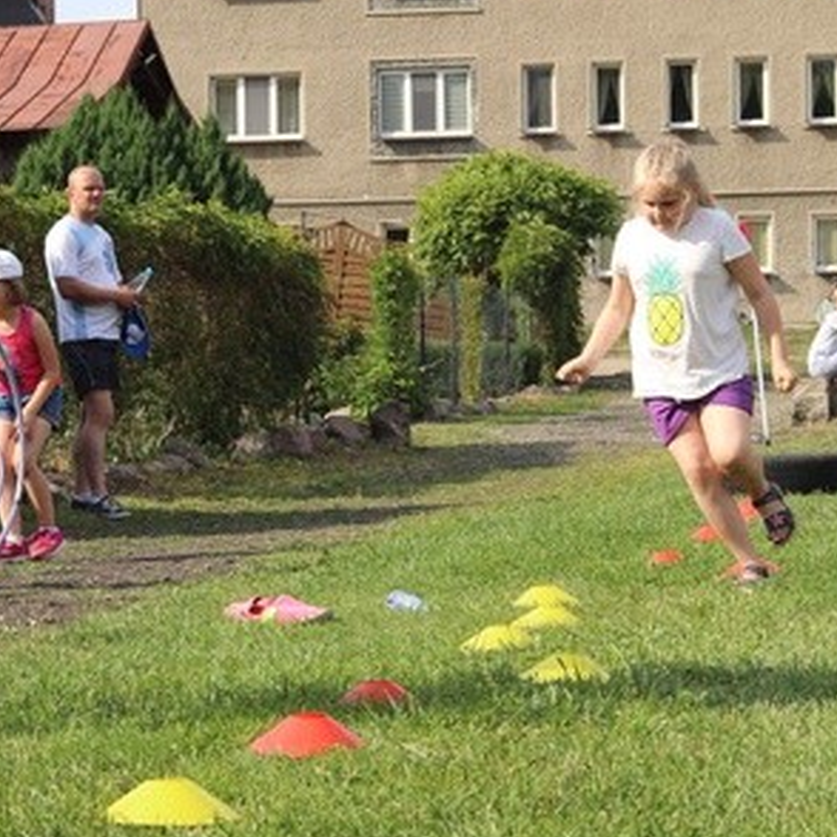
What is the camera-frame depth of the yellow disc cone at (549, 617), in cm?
828.9
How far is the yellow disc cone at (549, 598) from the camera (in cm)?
890.6
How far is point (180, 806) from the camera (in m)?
4.867
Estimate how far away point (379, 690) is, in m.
6.395
